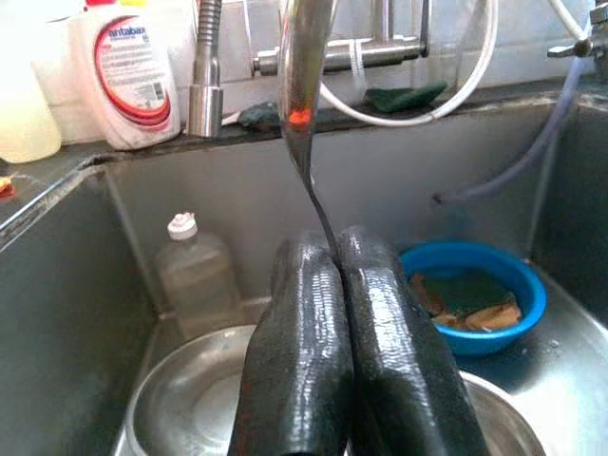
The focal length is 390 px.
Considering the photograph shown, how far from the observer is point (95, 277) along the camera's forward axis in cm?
35.8

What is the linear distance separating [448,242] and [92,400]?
0.42m

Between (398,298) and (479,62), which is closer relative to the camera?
(398,298)

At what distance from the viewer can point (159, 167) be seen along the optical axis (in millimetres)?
406

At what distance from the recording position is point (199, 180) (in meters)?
0.42

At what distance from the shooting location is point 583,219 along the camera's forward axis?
1.359 feet

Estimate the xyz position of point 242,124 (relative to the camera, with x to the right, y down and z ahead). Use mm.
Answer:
(-71, -115, 425)

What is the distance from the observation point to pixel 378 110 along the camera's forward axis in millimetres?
420

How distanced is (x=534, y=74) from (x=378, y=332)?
20.80 inches

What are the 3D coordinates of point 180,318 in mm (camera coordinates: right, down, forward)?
(-144, 106, 432)

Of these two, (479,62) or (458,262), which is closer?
(479,62)

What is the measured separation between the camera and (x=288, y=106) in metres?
0.09

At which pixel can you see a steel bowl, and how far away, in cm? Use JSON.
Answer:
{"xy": [180, 408], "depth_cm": 36.1}

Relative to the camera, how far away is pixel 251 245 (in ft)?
1.52

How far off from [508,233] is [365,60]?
0.977 feet

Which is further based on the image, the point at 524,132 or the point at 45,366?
the point at 524,132

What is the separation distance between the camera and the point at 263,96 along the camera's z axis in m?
0.43

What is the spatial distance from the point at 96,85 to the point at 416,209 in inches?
14.95
